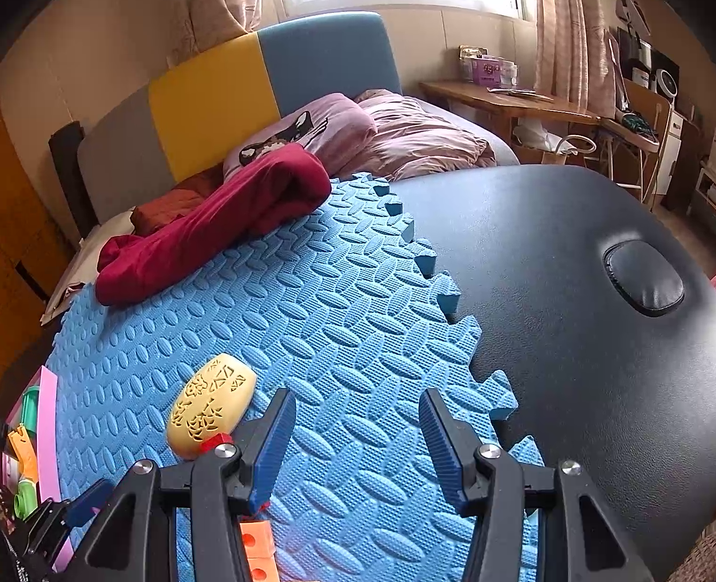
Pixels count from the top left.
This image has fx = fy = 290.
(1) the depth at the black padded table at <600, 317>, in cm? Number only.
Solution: 17.5
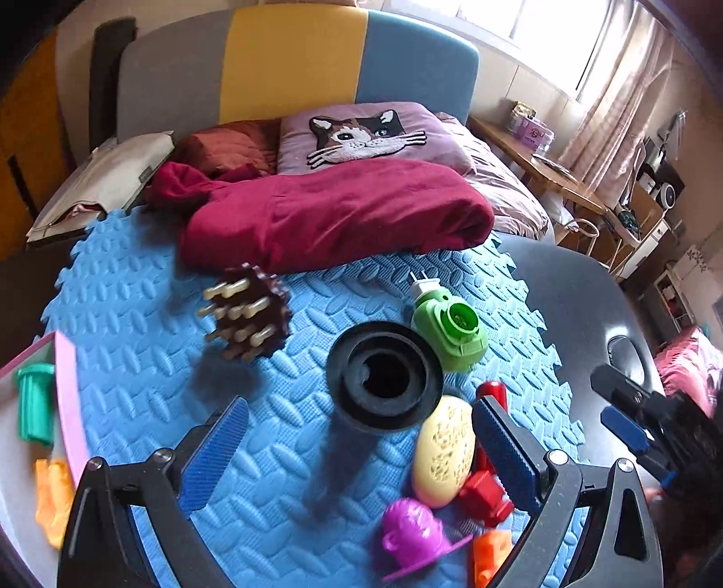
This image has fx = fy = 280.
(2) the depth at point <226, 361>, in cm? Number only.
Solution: 18.0
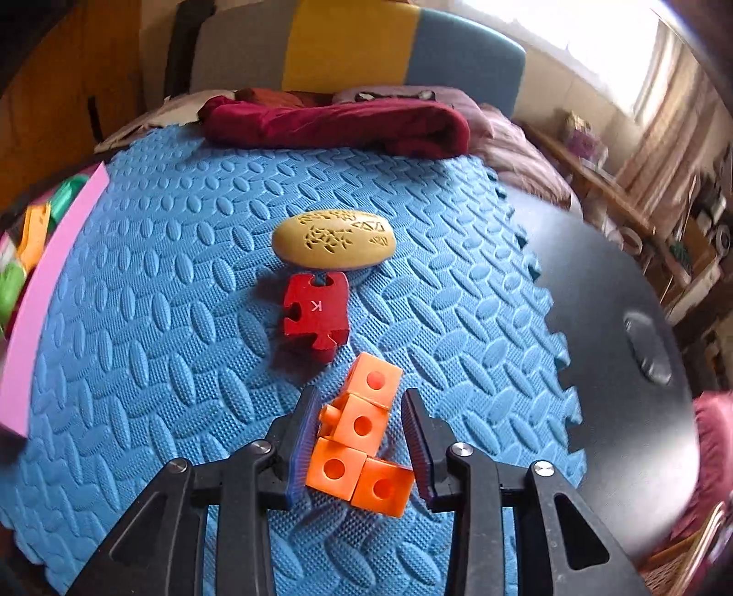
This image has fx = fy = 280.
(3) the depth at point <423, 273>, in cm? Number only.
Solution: 18.3
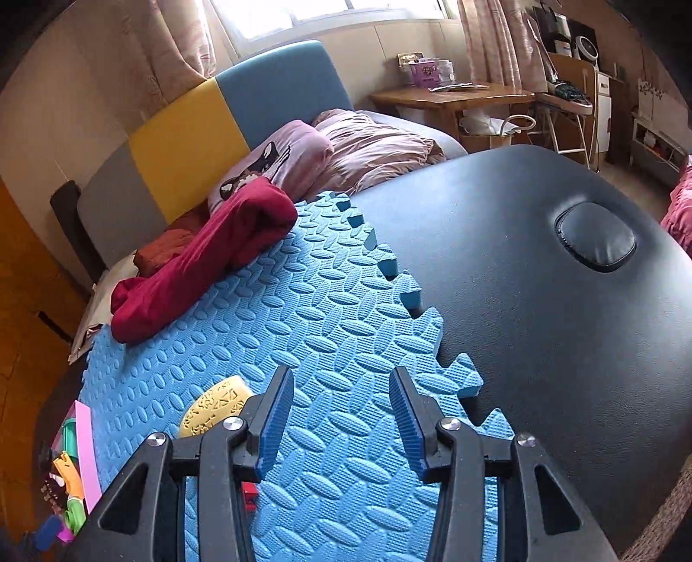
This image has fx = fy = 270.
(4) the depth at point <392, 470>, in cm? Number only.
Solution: 13.3
